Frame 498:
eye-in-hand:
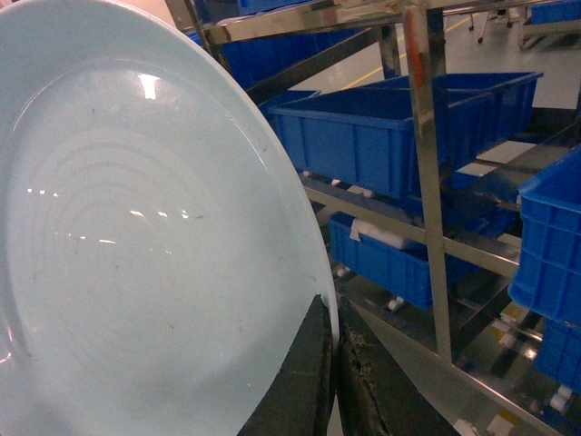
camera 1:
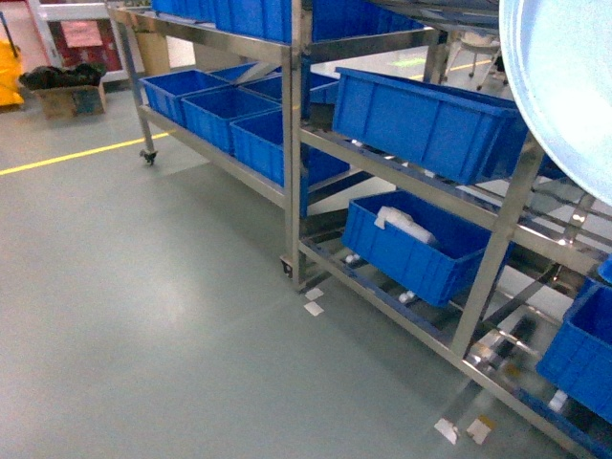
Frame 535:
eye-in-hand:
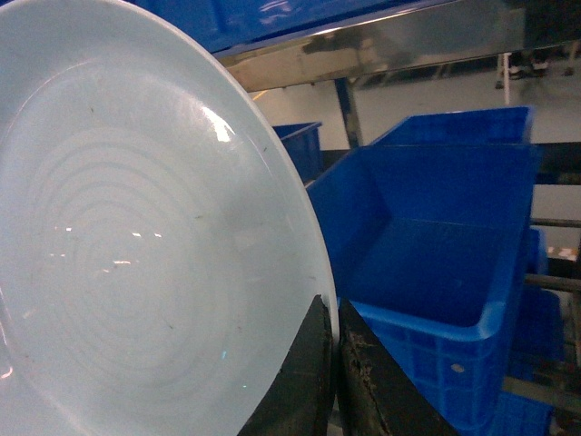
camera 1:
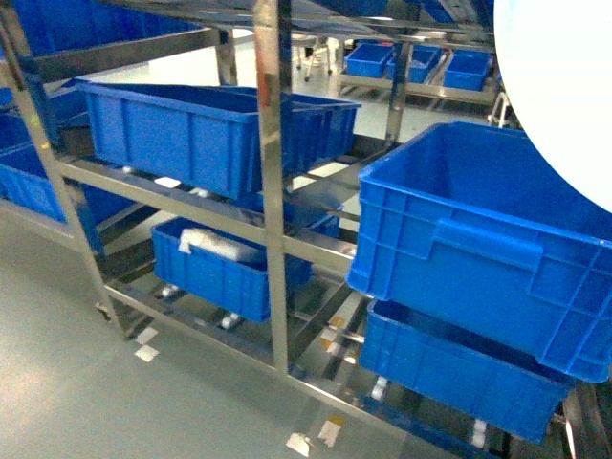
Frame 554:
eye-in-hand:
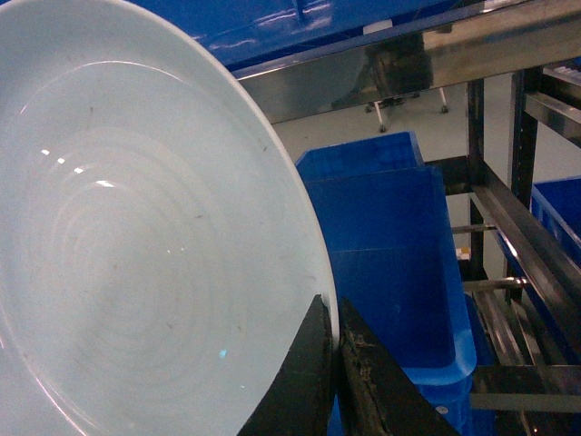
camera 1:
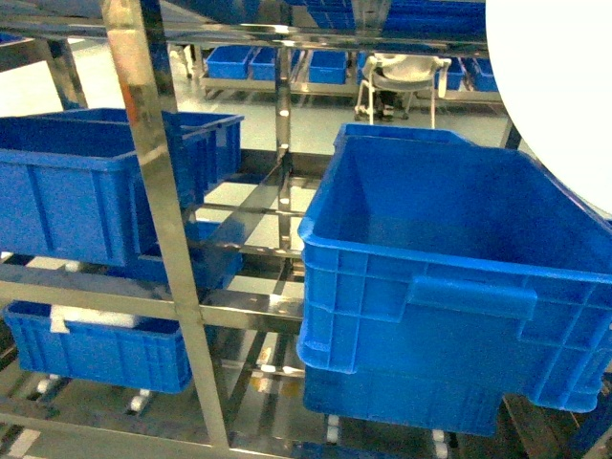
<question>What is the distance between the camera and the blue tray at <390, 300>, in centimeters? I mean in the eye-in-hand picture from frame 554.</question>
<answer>From where the picture was taken, the blue tray at <390, 300> is about 61.5cm away.</answer>
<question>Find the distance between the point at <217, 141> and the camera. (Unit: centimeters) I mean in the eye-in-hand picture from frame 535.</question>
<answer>Seen from the camera, the point at <217, 141> lies at a depth of 10.3cm.</answer>
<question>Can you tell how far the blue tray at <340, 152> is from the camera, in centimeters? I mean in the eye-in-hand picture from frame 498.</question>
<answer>Measured from the camera, the blue tray at <340, 152> is 87.4cm away.</answer>
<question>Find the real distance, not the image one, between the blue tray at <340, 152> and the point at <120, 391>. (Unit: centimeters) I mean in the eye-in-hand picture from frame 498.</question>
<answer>A string stretched from the blue tray at <340, 152> to the point at <120, 391> would measure 78.9cm.</answer>
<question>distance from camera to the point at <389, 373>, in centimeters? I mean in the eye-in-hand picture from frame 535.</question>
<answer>The point at <389, 373> has a depth from the camera of 7.1cm.</answer>
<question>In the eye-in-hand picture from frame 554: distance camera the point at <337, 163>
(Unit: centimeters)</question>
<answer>The range from the camera to the point at <337, 163> is 114.8cm.</answer>
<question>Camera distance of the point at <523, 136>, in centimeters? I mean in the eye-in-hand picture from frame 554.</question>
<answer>The range from the camera to the point at <523, 136> is 95.6cm.</answer>
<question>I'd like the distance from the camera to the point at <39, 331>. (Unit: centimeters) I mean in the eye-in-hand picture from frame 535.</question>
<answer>The scene depth at the point at <39, 331> is 15.1cm.</answer>
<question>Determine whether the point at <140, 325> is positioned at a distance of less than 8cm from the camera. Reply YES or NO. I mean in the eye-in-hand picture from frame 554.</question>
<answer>NO</answer>
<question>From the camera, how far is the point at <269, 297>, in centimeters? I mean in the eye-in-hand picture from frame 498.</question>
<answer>From the lens, the point at <269, 297> is about 11.1cm away.</answer>
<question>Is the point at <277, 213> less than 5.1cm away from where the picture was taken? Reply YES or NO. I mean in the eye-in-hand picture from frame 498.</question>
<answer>NO</answer>
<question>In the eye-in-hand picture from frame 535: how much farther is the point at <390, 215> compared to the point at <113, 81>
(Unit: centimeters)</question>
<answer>The difference in camera distance, the point at <390, 215> minus the point at <113, 81>, is 69.7cm.</answer>
